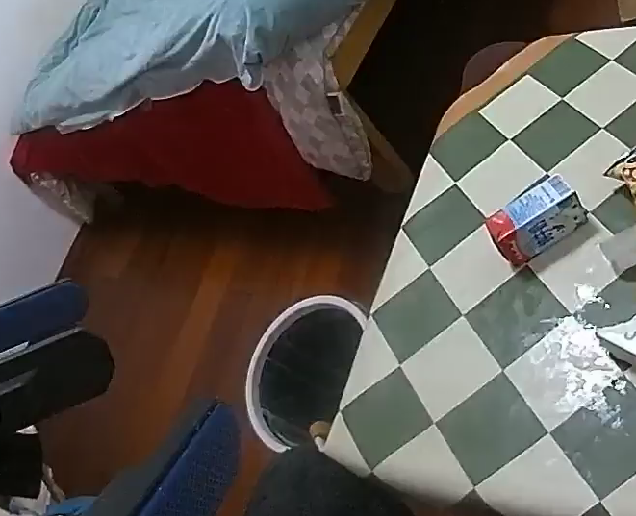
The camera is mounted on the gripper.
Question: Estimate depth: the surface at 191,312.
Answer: Roughly 1591 millimeters from the viewpoint.

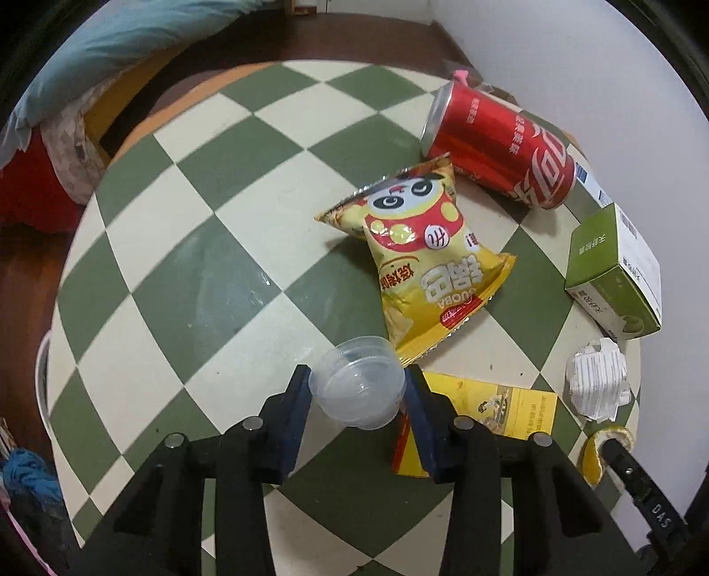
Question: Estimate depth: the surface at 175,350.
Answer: Roughly 130 millimeters from the viewpoint.

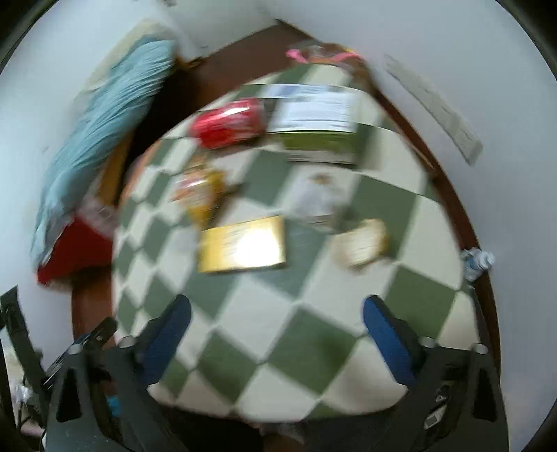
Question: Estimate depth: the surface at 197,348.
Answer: Roughly 239 millimeters from the viewpoint.

